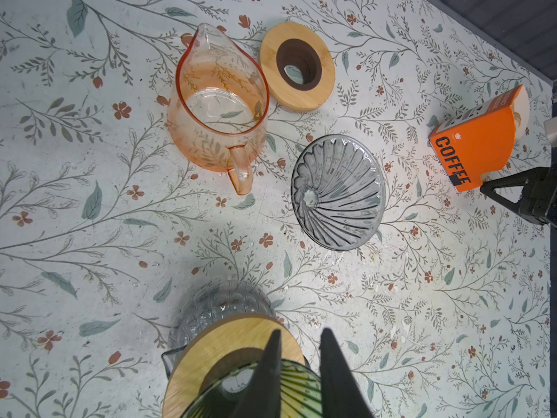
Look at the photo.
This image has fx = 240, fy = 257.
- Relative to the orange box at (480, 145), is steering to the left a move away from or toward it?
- away from
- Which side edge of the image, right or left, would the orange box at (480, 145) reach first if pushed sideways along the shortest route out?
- right
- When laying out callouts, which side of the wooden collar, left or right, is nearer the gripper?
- right
